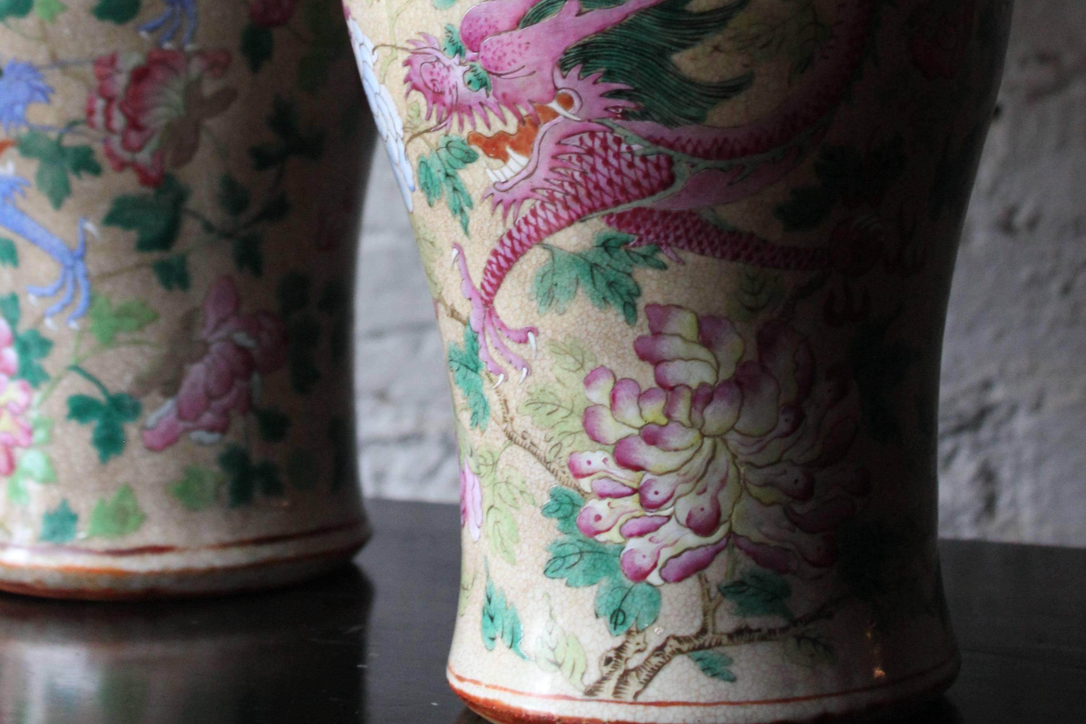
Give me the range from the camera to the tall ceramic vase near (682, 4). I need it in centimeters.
87.2 cm
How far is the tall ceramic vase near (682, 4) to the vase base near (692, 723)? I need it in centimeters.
20.3 cm
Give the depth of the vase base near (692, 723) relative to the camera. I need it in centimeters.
89.4 cm
